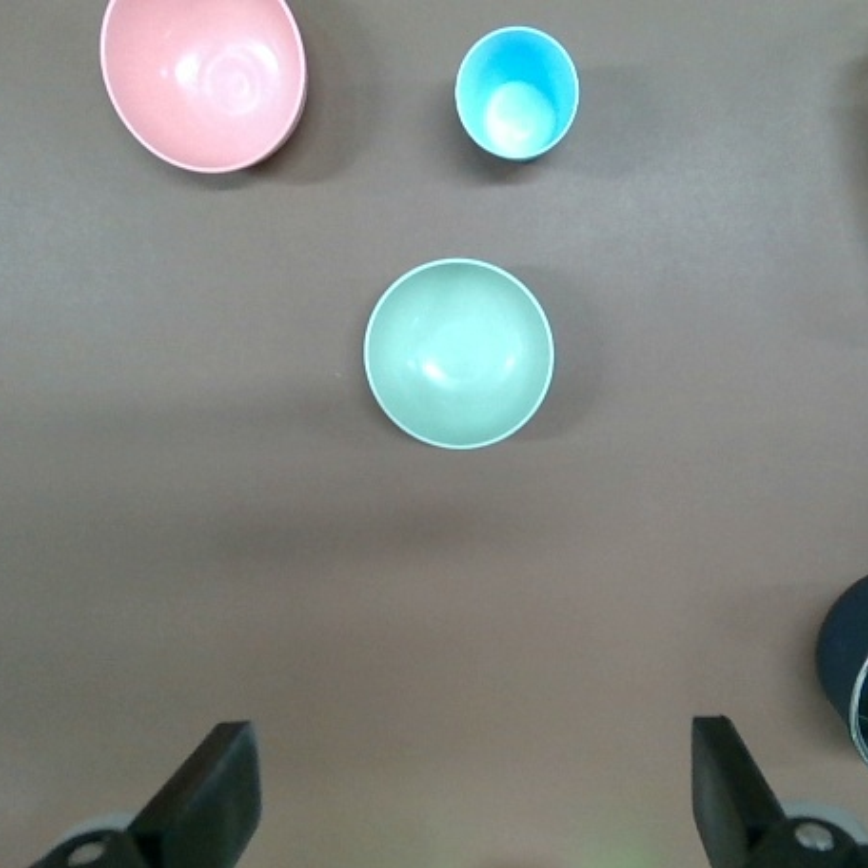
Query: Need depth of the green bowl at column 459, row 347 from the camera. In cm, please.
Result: About 57.3 cm.
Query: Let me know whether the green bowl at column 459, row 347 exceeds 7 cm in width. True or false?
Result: True.
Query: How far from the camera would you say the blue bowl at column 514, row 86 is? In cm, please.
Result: About 52.7 cm.
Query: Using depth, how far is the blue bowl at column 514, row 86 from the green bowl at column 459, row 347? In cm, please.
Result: About 19.2 cm.
